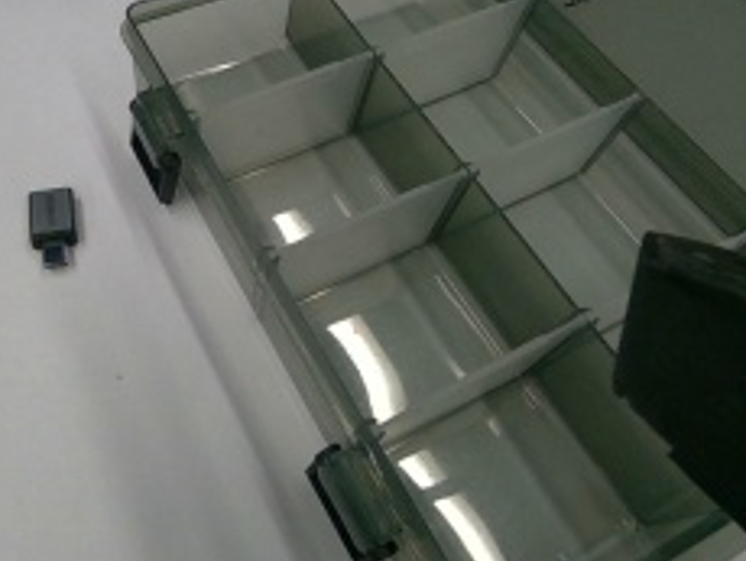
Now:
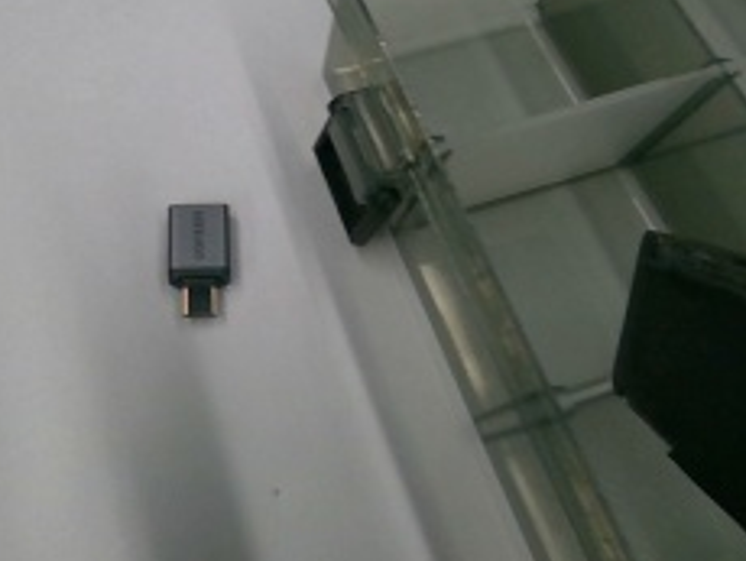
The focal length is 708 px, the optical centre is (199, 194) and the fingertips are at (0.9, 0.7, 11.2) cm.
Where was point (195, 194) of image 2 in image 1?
[47, 183]
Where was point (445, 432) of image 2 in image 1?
[237, 324]
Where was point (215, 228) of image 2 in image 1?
[63, 204]
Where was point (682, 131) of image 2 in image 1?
[373, 102]
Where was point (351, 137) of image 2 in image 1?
[144, 124]
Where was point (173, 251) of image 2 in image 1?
[33, 222]
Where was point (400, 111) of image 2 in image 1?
[168, 99]
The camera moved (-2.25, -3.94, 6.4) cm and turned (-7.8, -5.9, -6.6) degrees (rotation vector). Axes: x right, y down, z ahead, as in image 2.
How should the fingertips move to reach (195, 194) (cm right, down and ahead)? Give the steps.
In image 1: (47, 183)
Lens distortion: small
Corrected for the turn = (47, 183) rotated by (7.8, 5.9, 6.6) degrees = (128, 74)
Disparity in y = 74 - 194 = -120 px
Pixels from centre = 74 - 194 = -120 px
Depth = (focal length × move down - pixels from centre × move ahead) / disparity = (708 × (-3.94) - (-120) × 6.4) / (-120) = (-2789.52 - (-768)) / (-120) = -2021.52 / (-120) = 16.8 cm
Right of the camera = (x - centre x) × depth / focal length = (195 - 199) × 16.8 / 708 = -0.1 cm
Down from the camera = (y - centre y) × depth / focal length = (194 - 194) × 16.8 / 708 = 0.0 cm
From the fingertips = (right, down, depth) - fingertips = (-0.1, 0.0, 16.8) - (0.9, 0.7, 11.2) = (-1.0, -0.7, 5.6) cm
Would closing now pinch that exact spot? no
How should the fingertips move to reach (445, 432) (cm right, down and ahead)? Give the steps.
In image 1: (237, 324)
Lens distortion: small
Corrected for the turn = (237, 324) rotated by (7.8, 5.9, 6.6) degrees = (300, 235)
Disparity in y = 235 - 432 = -197 px
Pixels from centre = 235 - 194 = 41 px
Depth = (focal length × move down - pixels from centre × move ahead) / disparity = (708 × (-3.94) - 41 × 6.4) / (-197) = (-2789.52 - 262.4) / (-197) = -3051.92 / (-197) = 15.5 cm
Right of the camera = (x - centre x) × depth / focal length = (445 - 199) × 15.5 / 708 = 5.4 cm
Down from the camera = (y - centre y) × depth / focal length = (432 - 194) × 15.5 / 708 = 5.2 cm
From the fingertips = (right, down, depth) - fingertips = (5.4, 5.2, 15.5) - (0.9, 0.7, 11.2) = (4.5, 4.5, 4.3) cm
Would closing now pinch that exact spot? no
